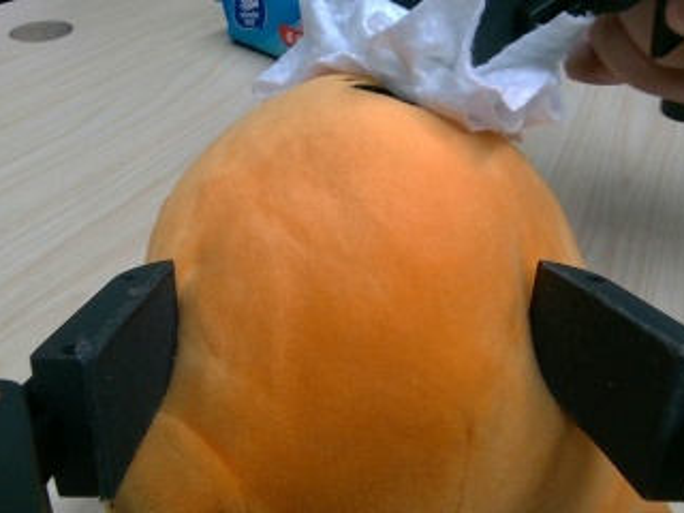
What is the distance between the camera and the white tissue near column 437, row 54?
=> 5 inches.
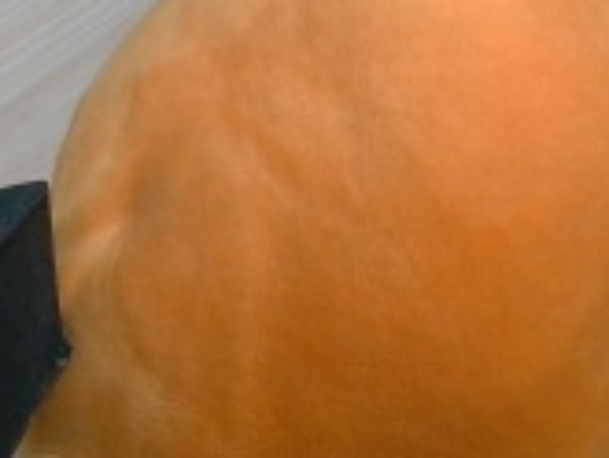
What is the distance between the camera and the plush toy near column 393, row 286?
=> 3 inches.
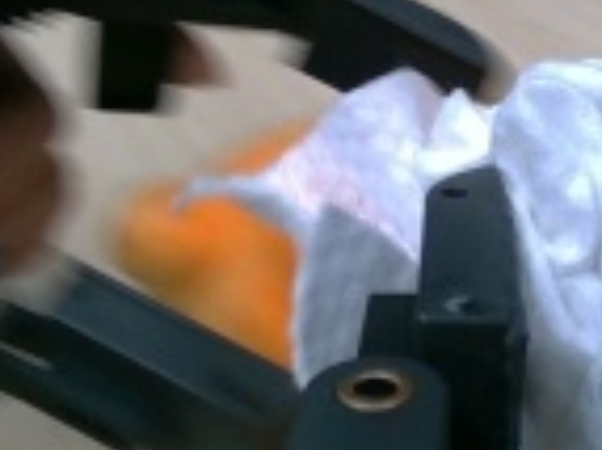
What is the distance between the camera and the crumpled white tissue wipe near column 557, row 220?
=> 4 inches.
